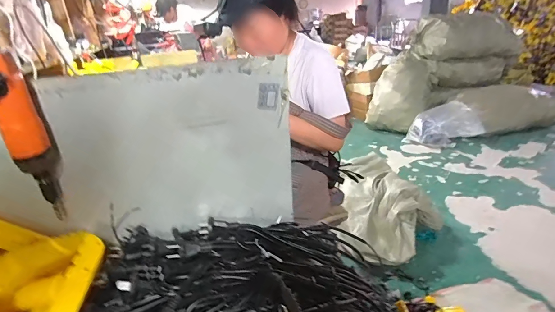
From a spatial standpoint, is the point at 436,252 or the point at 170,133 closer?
the point at 170,133

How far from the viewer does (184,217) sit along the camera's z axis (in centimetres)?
50.7

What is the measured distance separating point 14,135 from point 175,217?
230mm

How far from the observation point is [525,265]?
172.5 centimetres

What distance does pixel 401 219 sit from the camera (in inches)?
60.40

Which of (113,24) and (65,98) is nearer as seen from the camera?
(65,98)

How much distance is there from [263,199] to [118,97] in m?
0.261

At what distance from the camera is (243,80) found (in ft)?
1.458

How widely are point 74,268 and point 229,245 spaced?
0.631 feet

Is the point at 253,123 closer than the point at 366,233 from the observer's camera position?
Yes

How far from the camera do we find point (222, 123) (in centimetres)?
46.8

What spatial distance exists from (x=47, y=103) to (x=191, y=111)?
167 millimetres

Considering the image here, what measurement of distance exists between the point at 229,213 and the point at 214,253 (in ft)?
0.284

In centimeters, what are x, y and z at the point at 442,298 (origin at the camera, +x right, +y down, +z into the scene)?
(70.2, 60.5, 137.5)

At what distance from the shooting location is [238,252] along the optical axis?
1.522ft

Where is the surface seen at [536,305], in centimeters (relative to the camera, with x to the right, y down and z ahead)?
(103.2, 59.3, 128.7)

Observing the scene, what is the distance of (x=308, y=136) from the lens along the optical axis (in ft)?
3.023

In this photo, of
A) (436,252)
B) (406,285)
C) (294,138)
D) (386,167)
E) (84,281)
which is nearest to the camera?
(84,281)

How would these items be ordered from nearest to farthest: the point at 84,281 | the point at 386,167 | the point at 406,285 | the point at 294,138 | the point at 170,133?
the point at 84,281 < the point at 170,133 < the point at 294,138 < the point at 406,285 < the point at 386,167

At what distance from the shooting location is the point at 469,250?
167.7cm

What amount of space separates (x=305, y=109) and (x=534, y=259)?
1.652 meters

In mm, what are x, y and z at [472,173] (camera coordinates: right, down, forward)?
(1460, 130, 2417)

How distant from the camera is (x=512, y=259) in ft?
5.796
